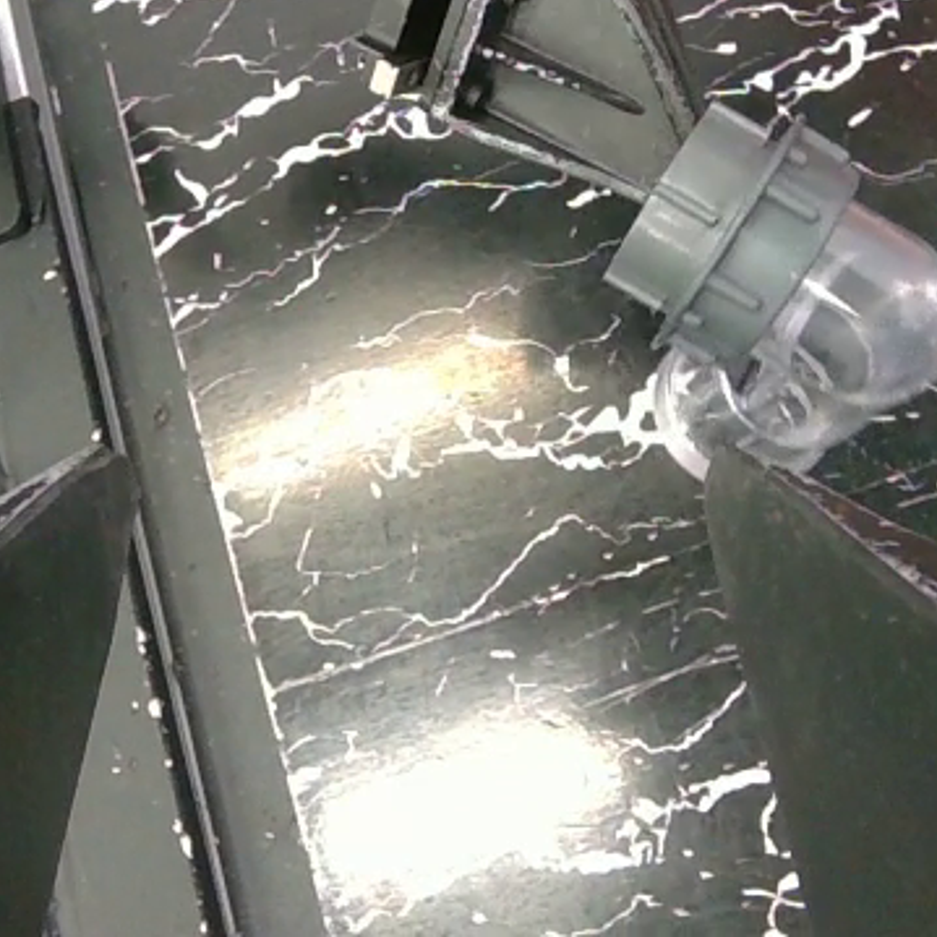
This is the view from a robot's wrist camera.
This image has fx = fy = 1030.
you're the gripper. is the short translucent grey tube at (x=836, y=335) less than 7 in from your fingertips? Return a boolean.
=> true
